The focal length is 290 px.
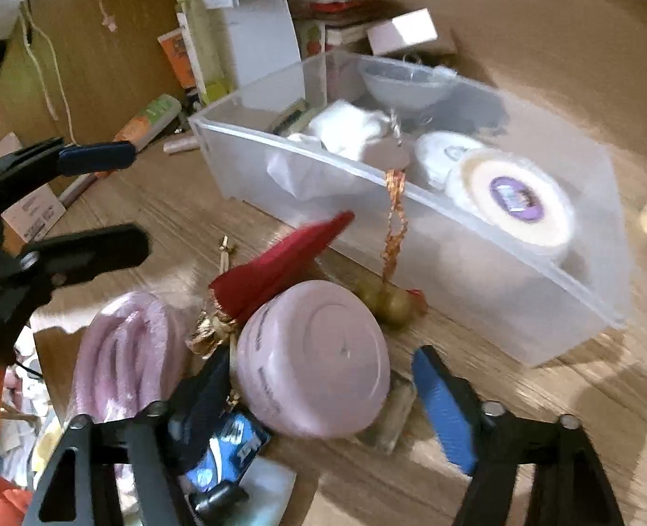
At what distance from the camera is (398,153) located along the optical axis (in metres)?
0.169

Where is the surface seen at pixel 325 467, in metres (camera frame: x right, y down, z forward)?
(0.001, 0.094, 0.110)

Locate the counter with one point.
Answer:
(570,387)

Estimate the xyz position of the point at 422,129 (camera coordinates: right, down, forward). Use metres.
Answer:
(0.092, -0.126, 0.240)

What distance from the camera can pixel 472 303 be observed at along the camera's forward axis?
0.124 m

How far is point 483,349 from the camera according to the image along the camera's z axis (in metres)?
0.133

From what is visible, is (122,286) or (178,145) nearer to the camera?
(122,286)

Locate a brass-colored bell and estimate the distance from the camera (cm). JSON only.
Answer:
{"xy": [389, 308], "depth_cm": 14.0}

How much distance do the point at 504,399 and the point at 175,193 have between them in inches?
11.64

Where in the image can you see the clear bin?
[422, 228]

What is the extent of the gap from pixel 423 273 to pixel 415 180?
0.081 m

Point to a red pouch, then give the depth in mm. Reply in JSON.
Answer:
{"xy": [281, 265], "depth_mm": 114}

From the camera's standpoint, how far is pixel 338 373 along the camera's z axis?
94 millimetres

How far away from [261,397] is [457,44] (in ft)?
1.186

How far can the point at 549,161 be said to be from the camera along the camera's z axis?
0.544 ft

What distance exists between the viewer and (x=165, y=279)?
0.600 feet

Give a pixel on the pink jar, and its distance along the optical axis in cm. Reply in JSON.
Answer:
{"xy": [314, 359], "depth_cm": 9.0}

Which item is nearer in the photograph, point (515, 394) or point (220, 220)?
point (515, 394)

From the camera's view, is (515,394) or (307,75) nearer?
(515,394)

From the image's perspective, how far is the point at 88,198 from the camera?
0.901 feet

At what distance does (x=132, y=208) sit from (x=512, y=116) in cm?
34.4

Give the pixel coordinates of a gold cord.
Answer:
(395, 187)

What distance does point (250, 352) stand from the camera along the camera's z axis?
91 mm
